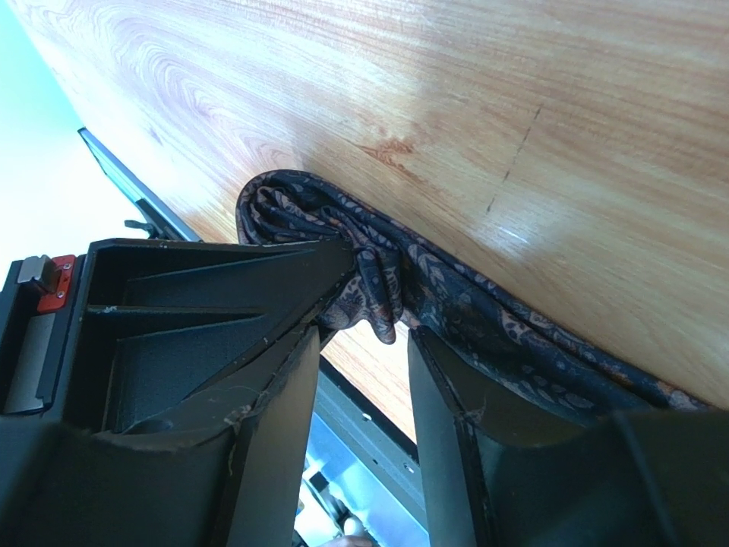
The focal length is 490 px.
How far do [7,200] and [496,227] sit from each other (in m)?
0.832

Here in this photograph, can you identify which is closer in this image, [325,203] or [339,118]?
[339,118]

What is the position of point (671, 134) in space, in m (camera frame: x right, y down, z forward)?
(0.045, -0.020, 0.071)

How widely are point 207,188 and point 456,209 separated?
22.9 centimetres

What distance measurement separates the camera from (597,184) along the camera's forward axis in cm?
8.6

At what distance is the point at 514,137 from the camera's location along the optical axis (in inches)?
3.73

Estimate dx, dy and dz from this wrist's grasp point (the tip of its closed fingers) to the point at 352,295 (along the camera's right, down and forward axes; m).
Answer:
(-0.001, -0.010, 0.006)

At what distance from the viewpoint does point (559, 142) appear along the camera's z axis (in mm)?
87

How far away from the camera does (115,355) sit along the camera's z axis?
0.140 meters

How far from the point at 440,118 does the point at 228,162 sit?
0.162 m

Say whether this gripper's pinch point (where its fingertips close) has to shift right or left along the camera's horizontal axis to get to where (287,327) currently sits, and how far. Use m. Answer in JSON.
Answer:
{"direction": "left", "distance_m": 0.019}

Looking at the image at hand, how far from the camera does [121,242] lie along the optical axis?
149mm

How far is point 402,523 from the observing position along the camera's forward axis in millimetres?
455

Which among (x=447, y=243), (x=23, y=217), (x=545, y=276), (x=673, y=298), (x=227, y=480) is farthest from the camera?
(x=23, y=217)

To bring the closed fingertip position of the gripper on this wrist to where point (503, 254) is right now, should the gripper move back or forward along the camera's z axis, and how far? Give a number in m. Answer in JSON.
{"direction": "back", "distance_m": 0.031}

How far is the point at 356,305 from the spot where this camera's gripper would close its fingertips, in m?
0.012

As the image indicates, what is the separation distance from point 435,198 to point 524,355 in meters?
0.045

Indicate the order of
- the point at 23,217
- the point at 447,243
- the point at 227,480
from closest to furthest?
the point at 227,480
the point at 447,243
the point at 23,217

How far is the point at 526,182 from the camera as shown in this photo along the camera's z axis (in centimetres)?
9.9

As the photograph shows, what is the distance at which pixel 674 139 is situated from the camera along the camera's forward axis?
7.2 centimetres

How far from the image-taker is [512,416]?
7.4 centimetres

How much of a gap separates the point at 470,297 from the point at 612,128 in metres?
0.061

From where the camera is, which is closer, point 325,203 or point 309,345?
point 309,345

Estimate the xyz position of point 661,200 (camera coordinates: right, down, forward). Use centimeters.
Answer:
(4.8, -1.2, 7.9)

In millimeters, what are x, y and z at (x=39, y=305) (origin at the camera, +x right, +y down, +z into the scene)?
(-91, 9, 136)

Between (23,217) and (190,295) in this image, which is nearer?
(190,295)

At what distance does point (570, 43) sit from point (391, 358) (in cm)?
16.9
